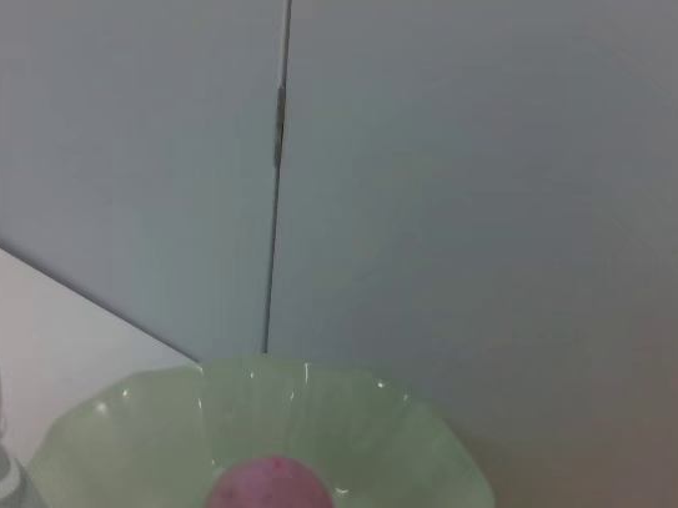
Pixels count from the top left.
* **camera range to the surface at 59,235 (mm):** 651
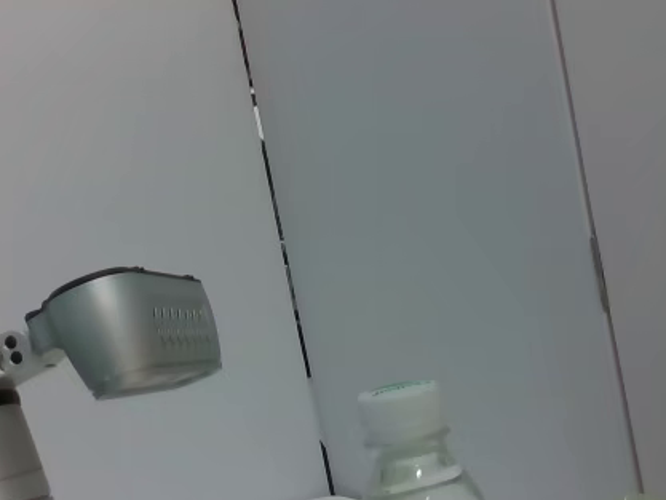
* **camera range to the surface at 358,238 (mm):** 829
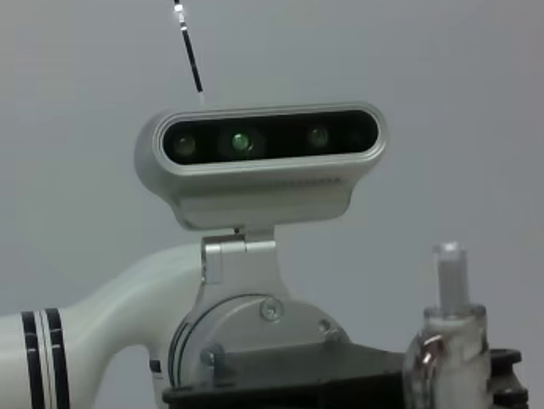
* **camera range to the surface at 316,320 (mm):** 426
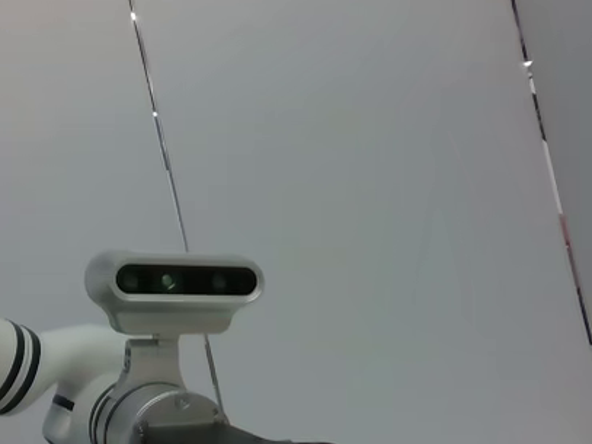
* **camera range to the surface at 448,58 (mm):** 959
